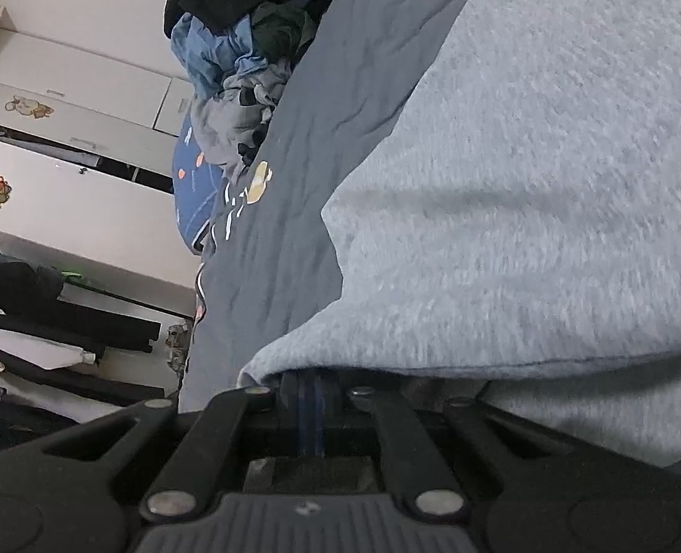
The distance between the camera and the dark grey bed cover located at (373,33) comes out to 40 cm.
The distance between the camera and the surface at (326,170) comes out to 41 cm.
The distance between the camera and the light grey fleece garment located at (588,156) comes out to 14 cm.
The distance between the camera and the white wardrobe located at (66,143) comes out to 173 cm.
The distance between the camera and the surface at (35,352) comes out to 157 cm.
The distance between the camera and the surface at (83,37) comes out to 193 cm.
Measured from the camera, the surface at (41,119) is 173 cm away.
